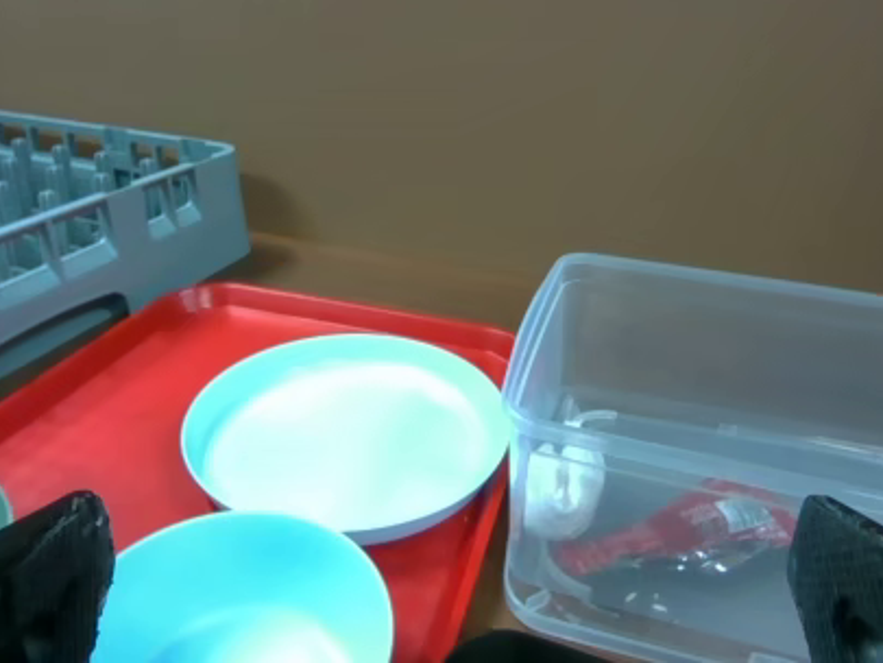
### Find the offset of the blue bowl near <247, 585> from the fingertip point, expressed in the gripper frame.
0.086 metres to the left; 0.171 metres down; 0.140 metres forward

